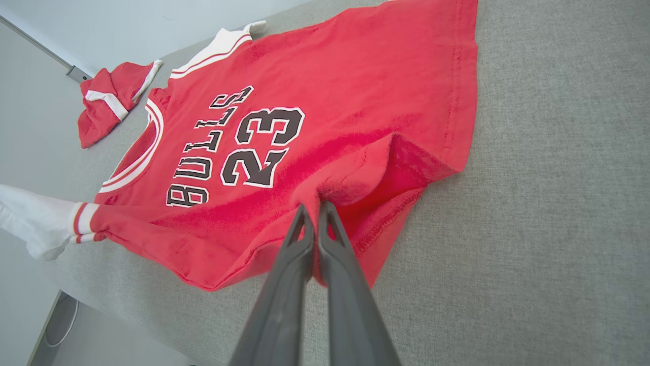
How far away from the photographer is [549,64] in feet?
0.555

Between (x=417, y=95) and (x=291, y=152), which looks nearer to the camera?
(x=417, y=95)

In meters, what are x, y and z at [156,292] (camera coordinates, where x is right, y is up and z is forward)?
(-0.171, -0.113, 0.251)

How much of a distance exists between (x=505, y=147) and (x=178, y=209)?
0.919ft

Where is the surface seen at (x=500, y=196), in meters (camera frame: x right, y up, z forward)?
(0.108, -0.010, 0.151)

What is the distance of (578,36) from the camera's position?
0.170m

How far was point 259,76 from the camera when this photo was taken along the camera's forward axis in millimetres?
284

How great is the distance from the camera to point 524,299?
0.433 feet

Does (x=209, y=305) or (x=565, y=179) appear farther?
(x=209, y=305)

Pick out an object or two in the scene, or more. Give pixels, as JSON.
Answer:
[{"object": "garment", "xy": [351, 177]}]

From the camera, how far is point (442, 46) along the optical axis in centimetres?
20.1

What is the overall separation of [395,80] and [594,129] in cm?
13.3

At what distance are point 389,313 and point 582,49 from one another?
0.226m

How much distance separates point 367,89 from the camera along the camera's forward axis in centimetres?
21.3

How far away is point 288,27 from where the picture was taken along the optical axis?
13.23 inches

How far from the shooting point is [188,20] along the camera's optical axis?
24.08 inches

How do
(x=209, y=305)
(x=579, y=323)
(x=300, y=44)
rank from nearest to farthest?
(x=579, y=323)
(x=209, y=305)
(x=300, y=44)

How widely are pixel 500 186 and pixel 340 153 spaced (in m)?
0.107
